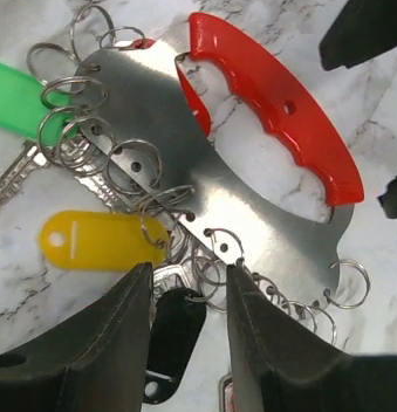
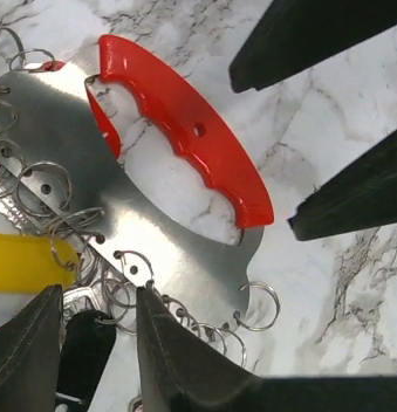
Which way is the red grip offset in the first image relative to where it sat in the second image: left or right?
Right.

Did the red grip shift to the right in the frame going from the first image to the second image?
No.

